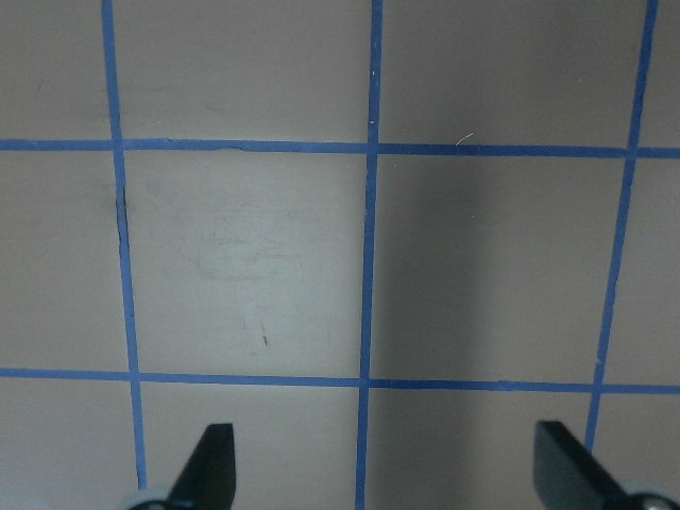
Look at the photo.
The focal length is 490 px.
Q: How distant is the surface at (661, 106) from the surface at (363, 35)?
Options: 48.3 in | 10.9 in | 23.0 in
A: 10.9 in
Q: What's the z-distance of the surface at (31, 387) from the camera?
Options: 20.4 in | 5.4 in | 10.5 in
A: 20.4 in
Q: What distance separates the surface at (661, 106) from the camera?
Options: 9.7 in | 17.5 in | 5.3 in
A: 17.5 in
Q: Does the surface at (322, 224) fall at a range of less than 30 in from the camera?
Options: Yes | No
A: Yes
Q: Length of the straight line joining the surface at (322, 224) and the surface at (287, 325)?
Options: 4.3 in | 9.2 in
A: 4.3 in
